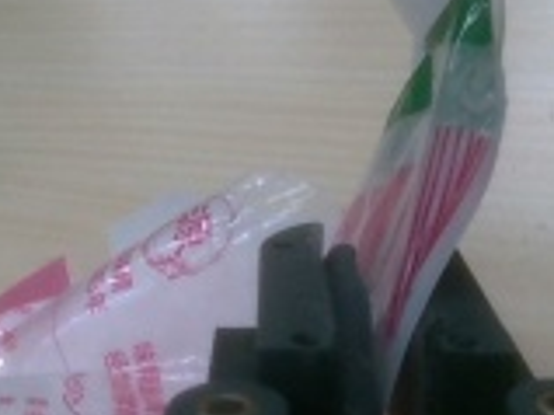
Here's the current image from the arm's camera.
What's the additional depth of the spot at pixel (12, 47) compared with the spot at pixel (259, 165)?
5.3 inches
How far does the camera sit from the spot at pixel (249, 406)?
2.8 inches
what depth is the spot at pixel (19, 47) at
15.9 inches
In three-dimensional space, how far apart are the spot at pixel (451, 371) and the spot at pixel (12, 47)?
15.0 inches
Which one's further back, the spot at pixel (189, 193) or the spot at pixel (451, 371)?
the spot at pixel (189, 193)
